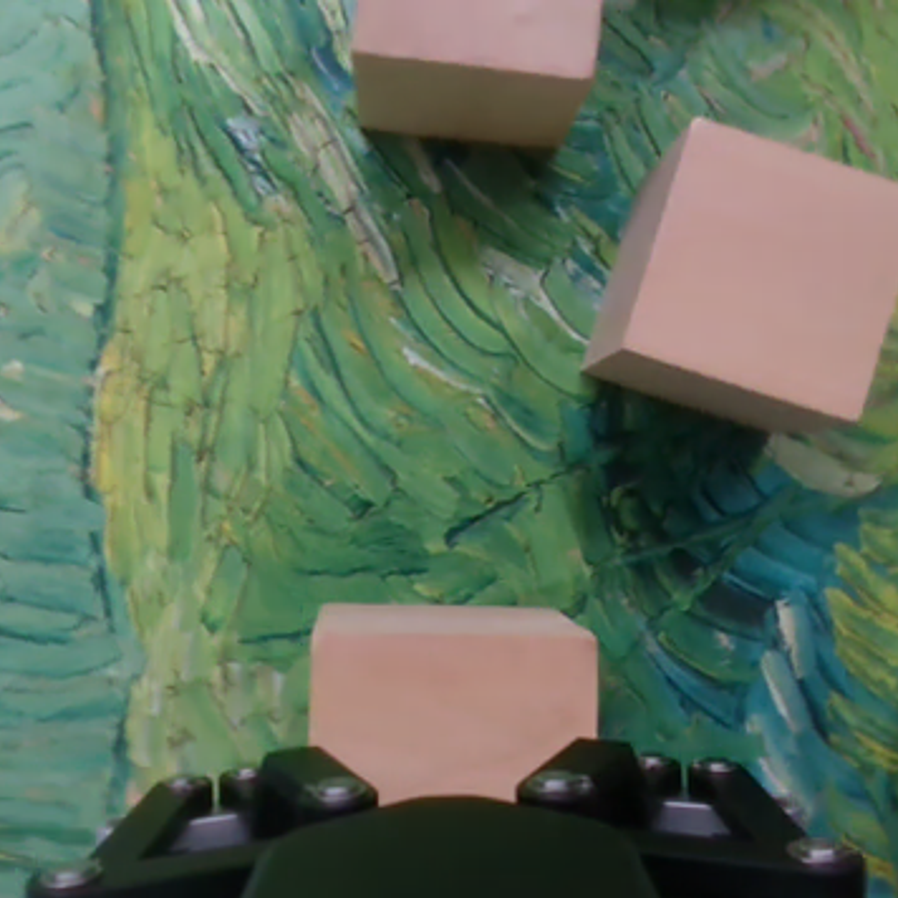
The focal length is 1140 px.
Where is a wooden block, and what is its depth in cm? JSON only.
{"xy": [472, 71], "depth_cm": 27.3}
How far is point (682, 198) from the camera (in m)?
0.27
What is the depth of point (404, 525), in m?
0.32
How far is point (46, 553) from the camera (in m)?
0.32
